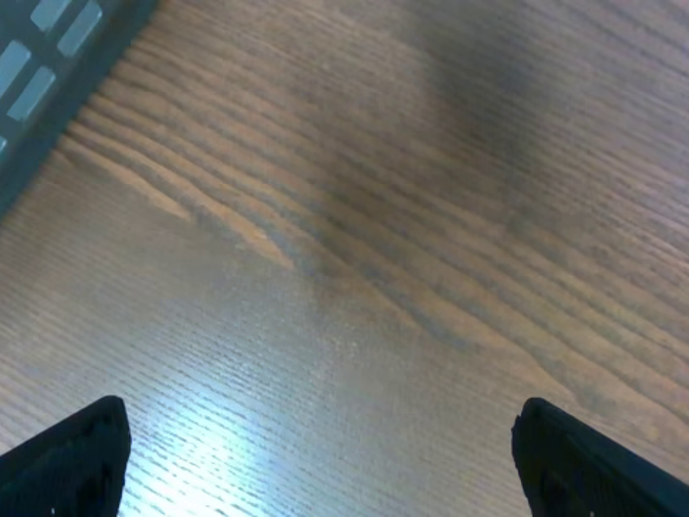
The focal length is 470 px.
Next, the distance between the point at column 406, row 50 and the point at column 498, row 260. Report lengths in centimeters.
12.7
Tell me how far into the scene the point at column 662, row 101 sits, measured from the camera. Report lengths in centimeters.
26.8
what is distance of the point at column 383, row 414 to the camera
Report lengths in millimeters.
242
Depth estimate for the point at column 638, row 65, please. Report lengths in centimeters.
27.0
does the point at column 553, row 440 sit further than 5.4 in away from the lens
No.
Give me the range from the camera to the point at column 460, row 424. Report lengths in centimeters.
24.4
